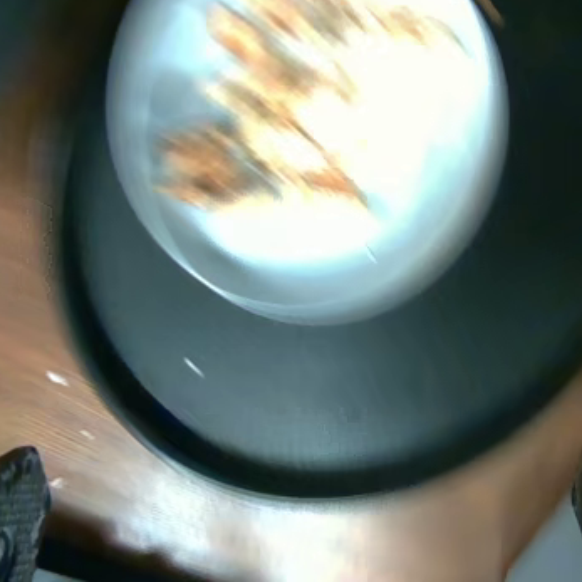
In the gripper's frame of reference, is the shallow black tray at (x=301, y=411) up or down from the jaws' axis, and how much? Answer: The gripper should go 14.7 centimeters down.
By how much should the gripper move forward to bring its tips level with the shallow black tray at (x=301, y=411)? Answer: The shallow black tray at (x=301, y=411): 19.5 centimeters.
